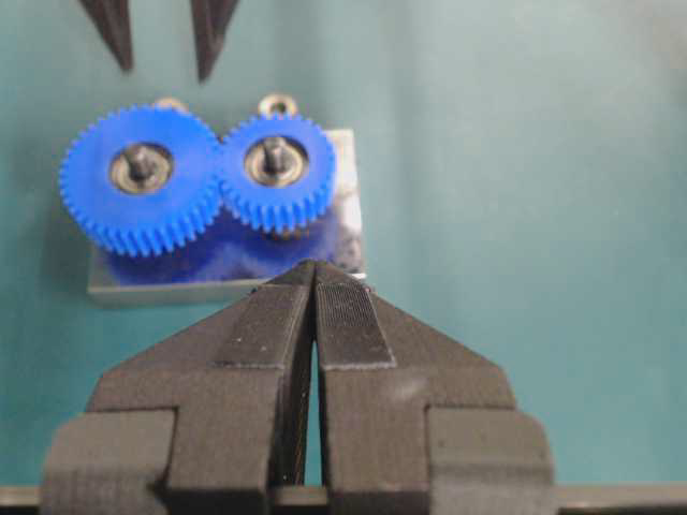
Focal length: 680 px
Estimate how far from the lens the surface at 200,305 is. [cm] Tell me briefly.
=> The z-distance from the camera to the surface at 200,305 is 39 centimeters.
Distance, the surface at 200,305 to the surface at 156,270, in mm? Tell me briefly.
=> Measured in 3D, the distance from the surface at 200,305 to the surface at 156,270 is 32 millimeters.
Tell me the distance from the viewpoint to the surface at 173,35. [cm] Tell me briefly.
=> The depth of the surface at 173,35 is 50 centimeters.
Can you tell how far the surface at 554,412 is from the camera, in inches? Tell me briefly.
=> The surface at 554,412 is at a depth of 14 inches.
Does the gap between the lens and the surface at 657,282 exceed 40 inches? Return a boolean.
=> False
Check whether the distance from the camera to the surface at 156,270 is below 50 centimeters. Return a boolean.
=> True
